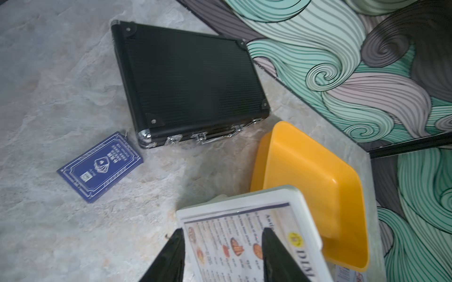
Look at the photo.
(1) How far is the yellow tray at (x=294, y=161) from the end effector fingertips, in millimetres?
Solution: 416 mm
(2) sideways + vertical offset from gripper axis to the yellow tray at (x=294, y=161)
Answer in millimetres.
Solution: right: 206 mm; down: 159 mm
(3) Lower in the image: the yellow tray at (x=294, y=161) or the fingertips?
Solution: the fingertips
